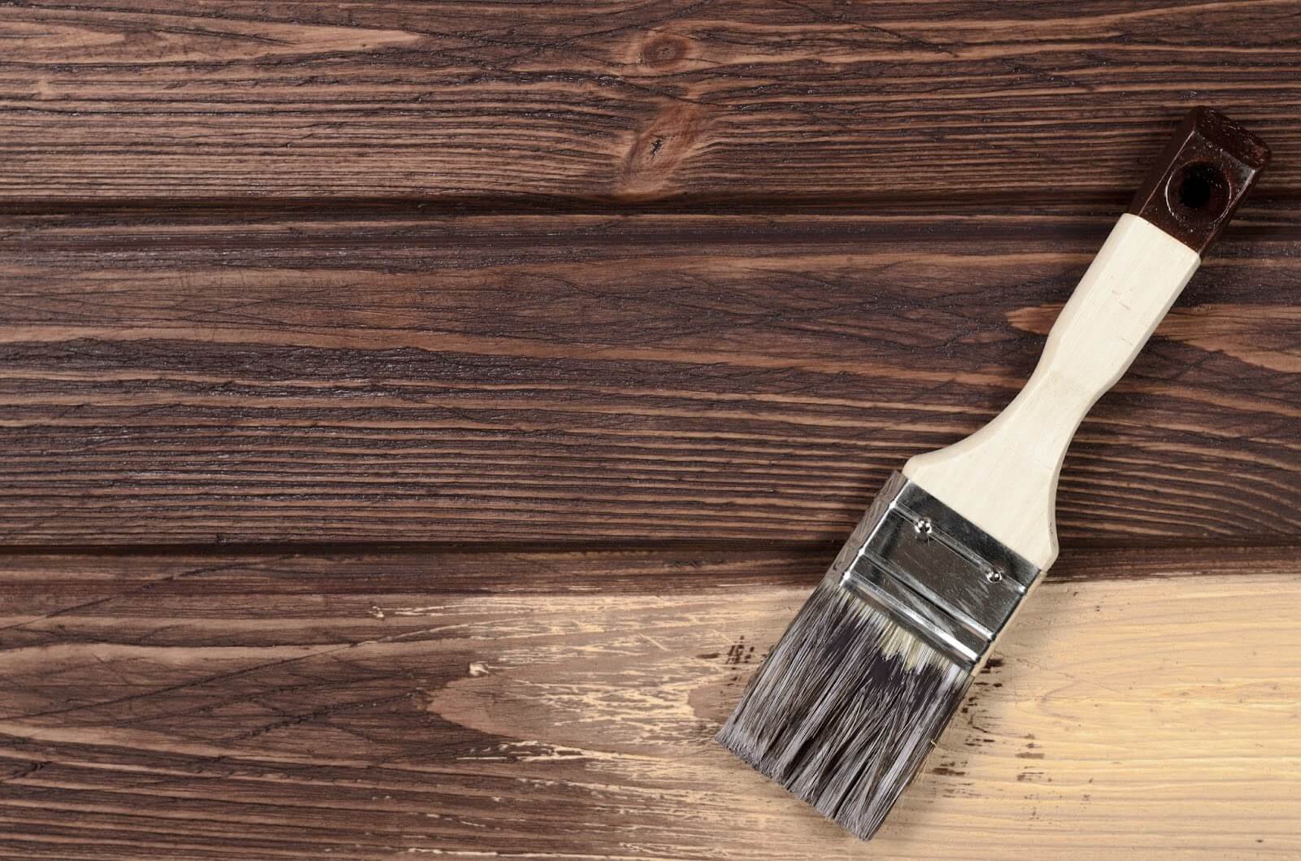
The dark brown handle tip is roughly 2.6 centimeters across.
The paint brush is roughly 5.1 centimeters across.
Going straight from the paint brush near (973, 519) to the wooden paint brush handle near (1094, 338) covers 6.1 centimeters.
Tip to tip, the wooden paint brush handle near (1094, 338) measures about 13.3 centimeters.
